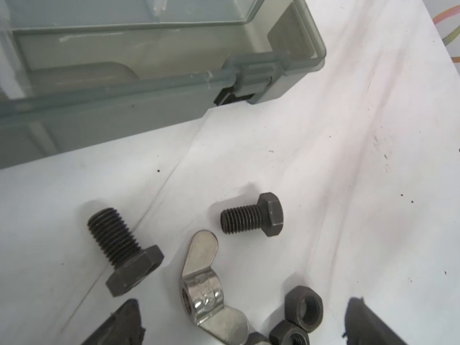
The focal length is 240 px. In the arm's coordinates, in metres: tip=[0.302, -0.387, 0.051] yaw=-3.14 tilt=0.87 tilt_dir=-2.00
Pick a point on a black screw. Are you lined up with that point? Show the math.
Black screw: at (260, 215)
Where the gripper would land if lowered vertically: (219, 304)
Error right in the image ≈ 0.023 m
Error up in the image ≈ 0.041 m
Image right, in the arm's axes = (cos(yaw), sin(yaw)) = (cos(-3.14), sin(-3.14)) = (-1.000, -0.002)
Image up, in the arm's axes = (-sin(yaw), cos(yaw)) = (0.002, -1.000)
Move = error right × image right + error up × image up = 0.023 × (-1.000, -0.002) + 0.041 × (0.002, -1.000) = (-0.023, -0.041) m
New position = tip + move = (0.302, -0.387) + (-0.023, -0.041) = (0.279, -0.428) m
Length of the move = √((-0.023)² + (-0.041)²) = 0.047 m
Lined up (within 0.02 m)? 0.047 ≥ 0.02, so no
